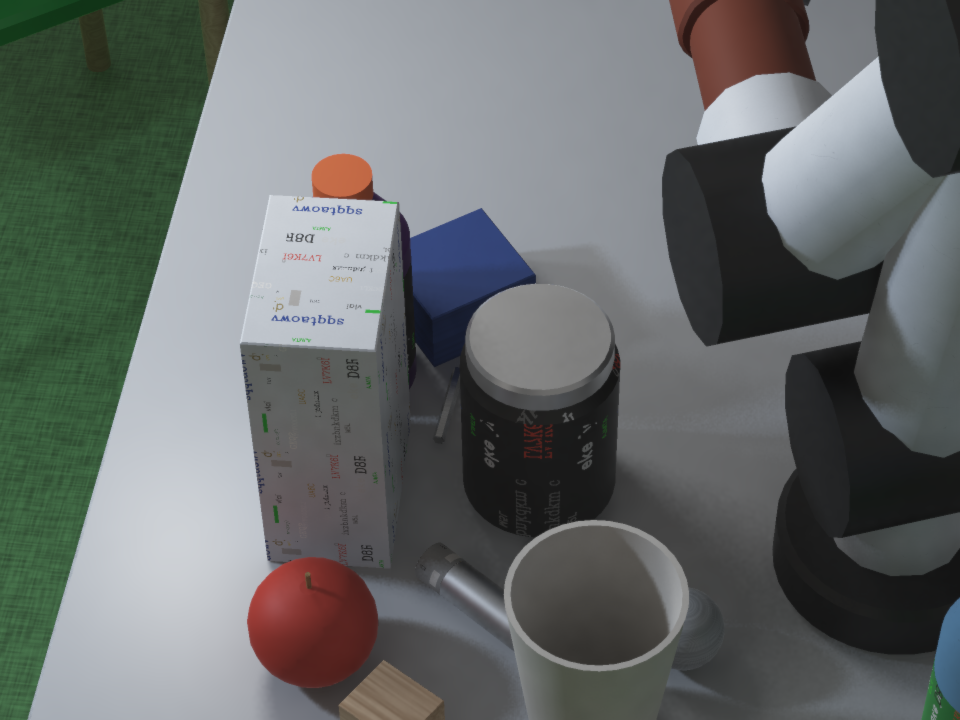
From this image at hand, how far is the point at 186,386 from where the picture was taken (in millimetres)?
1348

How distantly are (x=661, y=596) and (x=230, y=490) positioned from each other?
0.261 metres

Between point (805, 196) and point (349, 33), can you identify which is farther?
point (349, 33)

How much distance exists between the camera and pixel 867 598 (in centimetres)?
120.9

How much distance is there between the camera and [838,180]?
1.027 m

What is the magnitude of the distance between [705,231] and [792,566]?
21.8 cm

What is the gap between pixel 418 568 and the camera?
1.249 metres

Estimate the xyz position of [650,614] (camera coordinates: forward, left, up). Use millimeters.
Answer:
(1169, -79, -118)

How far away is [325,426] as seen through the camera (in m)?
1.186

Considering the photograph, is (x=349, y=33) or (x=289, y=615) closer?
(x=289, y=615)

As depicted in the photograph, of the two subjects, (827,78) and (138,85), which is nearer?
(827,78)

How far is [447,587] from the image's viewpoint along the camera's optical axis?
1.240 metres

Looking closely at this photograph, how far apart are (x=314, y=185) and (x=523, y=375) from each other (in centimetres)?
14.4

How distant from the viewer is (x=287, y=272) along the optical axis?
117.4cm

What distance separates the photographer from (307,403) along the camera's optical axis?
3.852 feet

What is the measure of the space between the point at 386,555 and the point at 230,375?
156 mm

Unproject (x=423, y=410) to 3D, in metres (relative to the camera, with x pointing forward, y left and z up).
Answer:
(1.335, 0.030, -0.027)
